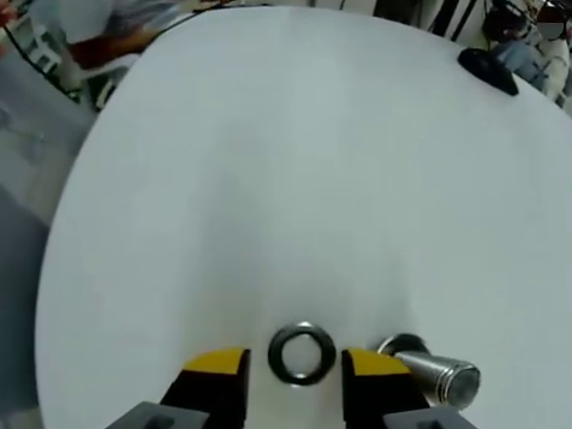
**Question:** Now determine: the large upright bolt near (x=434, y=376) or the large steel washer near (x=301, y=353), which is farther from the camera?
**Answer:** large steel washer

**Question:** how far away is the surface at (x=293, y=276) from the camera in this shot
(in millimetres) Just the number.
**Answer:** 133

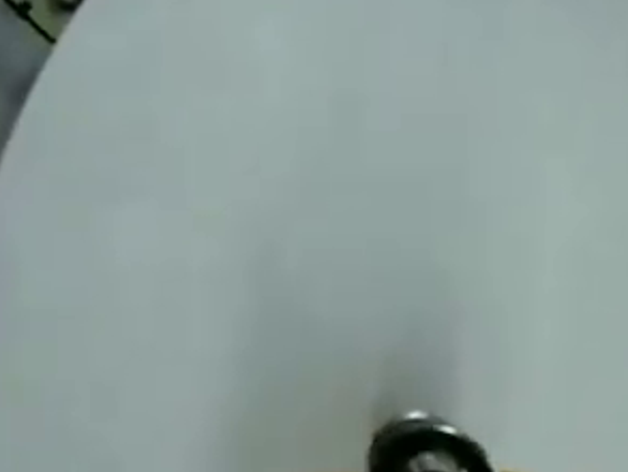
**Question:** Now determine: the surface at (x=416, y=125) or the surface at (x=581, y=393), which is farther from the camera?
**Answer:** surface at (x=416, y=125)

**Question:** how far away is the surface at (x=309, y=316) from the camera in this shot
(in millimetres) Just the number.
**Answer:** 180

